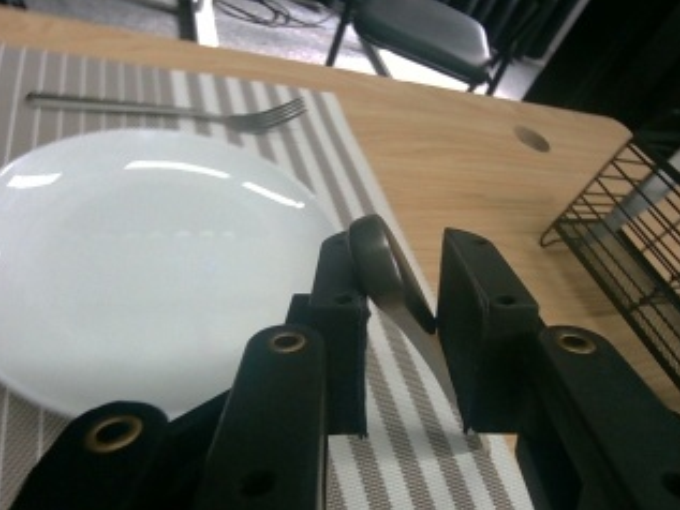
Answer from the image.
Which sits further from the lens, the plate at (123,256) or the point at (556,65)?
The point at (556,65) is the farther one.

